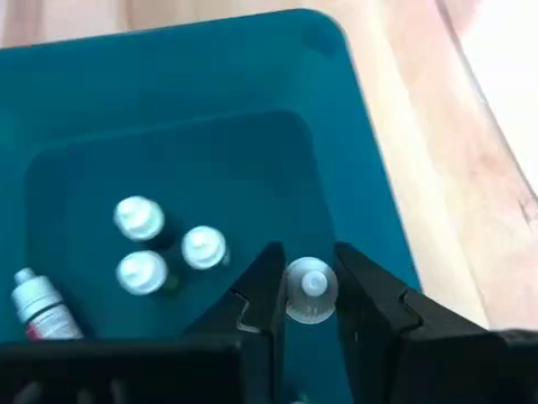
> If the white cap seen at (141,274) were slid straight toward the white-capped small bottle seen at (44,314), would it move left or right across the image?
left
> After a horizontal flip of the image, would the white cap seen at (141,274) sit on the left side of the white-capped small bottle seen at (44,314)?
yes
